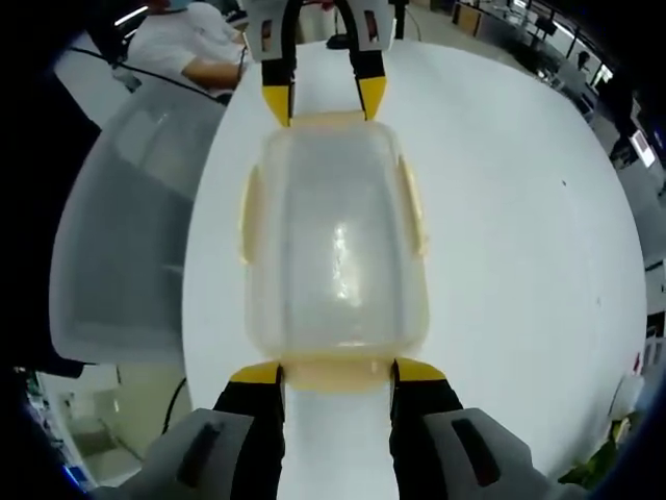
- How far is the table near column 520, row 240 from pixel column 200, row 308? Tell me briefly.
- 37.9 cm or so.
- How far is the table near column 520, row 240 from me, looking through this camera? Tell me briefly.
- Depth: 19.5 cm.
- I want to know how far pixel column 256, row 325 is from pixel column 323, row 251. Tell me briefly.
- It's about 9.1 cm.
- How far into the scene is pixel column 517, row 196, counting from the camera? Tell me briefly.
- Somewhere near 20.9 cm.
